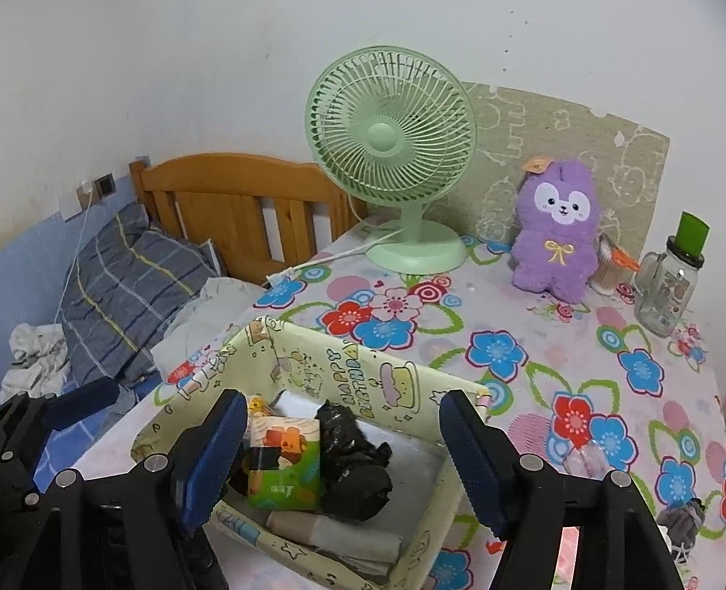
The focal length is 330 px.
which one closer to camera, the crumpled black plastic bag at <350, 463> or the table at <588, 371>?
The crumpled black plastic bag.
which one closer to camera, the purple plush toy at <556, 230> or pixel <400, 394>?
Pixel <400, 394>.
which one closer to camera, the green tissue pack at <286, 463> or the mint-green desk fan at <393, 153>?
The green tissue pack.
